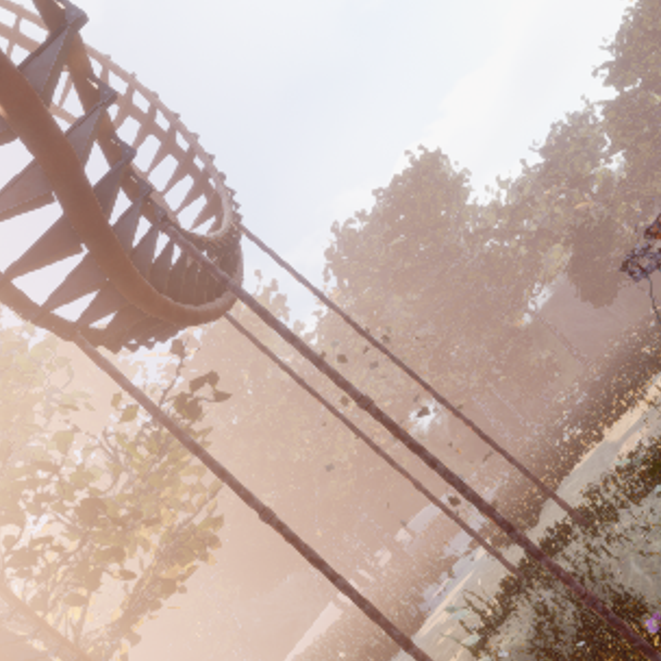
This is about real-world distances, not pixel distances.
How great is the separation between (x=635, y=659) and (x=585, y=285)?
4583 cm

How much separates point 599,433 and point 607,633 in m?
15.1

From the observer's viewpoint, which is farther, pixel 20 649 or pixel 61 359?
pixel 61 359

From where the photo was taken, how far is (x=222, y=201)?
19.3 m

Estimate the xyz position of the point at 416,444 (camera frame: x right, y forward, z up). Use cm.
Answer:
(120, 938, -160)

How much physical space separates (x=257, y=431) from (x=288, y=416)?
310 centimetres

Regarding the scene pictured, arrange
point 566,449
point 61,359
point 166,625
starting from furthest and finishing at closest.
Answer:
point 166,625 → point 566,449 → point 61,359

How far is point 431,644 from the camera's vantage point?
73.7ft

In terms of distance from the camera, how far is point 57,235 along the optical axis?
8.23m

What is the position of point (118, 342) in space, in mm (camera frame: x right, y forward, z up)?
(-3681, 12677, -301)

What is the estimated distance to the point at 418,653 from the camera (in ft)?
28.8

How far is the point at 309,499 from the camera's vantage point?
5927 cm

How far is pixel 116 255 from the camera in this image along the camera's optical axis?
8.37m

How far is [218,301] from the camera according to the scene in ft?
48.6

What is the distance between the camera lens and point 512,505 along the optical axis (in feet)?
110

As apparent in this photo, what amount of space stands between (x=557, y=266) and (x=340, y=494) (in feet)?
107

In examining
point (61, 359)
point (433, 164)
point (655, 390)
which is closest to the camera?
point (655, 390)

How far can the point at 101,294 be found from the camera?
9936mm

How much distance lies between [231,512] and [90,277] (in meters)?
57.3

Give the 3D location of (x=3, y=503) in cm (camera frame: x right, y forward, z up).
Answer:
(-745, 1619, -406)

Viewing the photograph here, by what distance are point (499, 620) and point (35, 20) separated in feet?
66.0

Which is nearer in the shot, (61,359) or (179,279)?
(179,279)

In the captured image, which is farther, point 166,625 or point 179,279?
point 166,625
